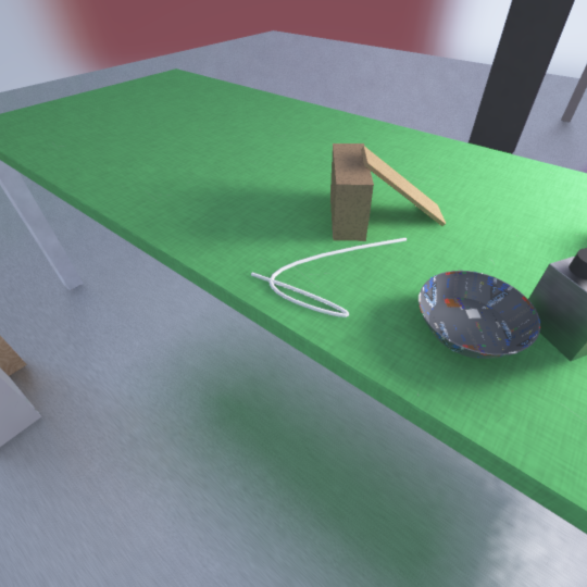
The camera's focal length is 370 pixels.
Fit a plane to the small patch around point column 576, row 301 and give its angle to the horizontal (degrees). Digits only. 90
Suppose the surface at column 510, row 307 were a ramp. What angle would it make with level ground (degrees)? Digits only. 58
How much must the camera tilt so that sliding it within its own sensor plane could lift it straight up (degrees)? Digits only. 44
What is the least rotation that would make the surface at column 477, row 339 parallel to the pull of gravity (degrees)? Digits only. 90
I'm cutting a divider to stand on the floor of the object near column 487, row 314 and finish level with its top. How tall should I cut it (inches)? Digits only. 1
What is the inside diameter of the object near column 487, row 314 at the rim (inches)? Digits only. 5
